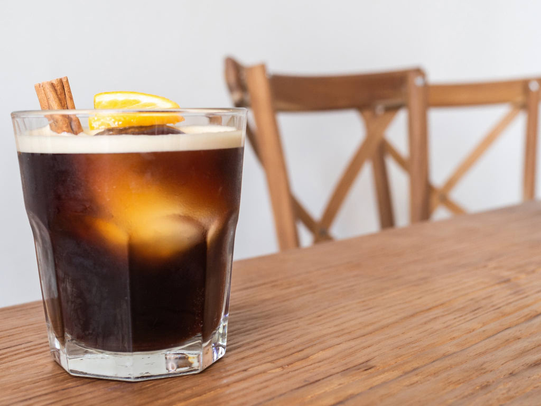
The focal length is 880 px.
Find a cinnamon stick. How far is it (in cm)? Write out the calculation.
Position in the image: (58, 102)
Edges: (47, 81), (72, 133)
Apparent span = √((72 - 47)² + (133 - 81)²) = 58 px
Actual span ≈ 2.3 cm
Depth = focal length × actual span / apparent span = 880 × 2.3 / 58 = 34.9 cm
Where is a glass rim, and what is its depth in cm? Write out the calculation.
Position in the image: (131, 110)
Edges: (11, 113), (246, 110)
Apparent span = √((246 - 11)² + (113 - 110)²) = 235 px
Actual span ≈ 8.9 cm
Depth = focal length × actual span / apparent span = 880 × 8.9 / 235 = 33.3 cm
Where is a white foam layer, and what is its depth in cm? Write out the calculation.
Position in the image: (129, 141)
Edges: (17, 144), (243, 139)
Apparent span = √((243 - 17)² + (144 - 139)²) = 226 px
Actual span ≈ 8.5 cm
Depth = focal length × actual span / apparent span = 880 × 8.5 / 226 = 33.1 cm
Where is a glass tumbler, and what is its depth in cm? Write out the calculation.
Position in the image: (134, 237)
Edges: (126, 111), (141, 379)
Apparent span = √((141 - 126)² + (379 - 111)²) = 268 px
Actual span ≈ 10.5 cm
Depth = focal length × actual span / apparent span = 880 × 10.5 / 268 = 34.5 cm
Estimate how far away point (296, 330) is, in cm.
38.8
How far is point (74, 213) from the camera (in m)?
0.341
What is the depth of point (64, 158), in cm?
33.3
